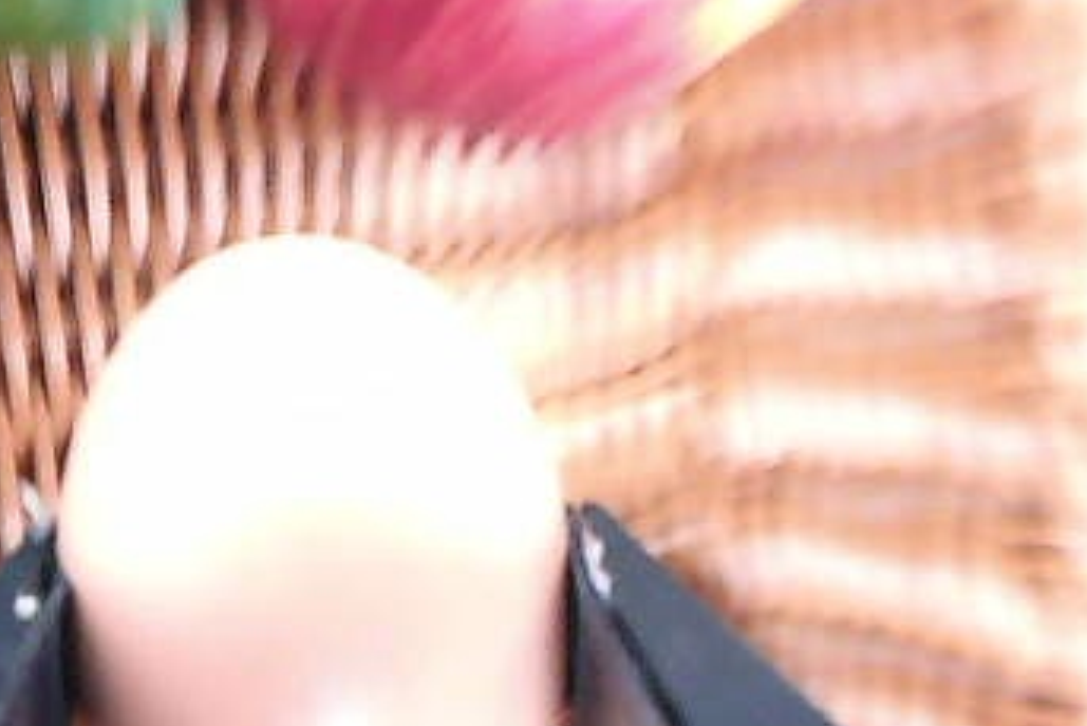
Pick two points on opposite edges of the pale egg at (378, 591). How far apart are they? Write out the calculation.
True size ≈ 3.5 cm
Opposite edges: (74, 591), (562, 591)
Apparent size = 562 - 74 = 488 px
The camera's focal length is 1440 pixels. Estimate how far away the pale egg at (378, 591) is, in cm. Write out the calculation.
Depth = focal length · true size / apparent size = 1440 · 3.5 / 488 = 10.3 cm
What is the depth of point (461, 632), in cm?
10.3
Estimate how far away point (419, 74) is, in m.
0.149
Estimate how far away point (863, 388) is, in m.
0.185
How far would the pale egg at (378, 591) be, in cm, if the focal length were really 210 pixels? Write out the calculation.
Depth = focal length · true size / apparent size = 210 · 3.5 / 488 = 1.5 cm
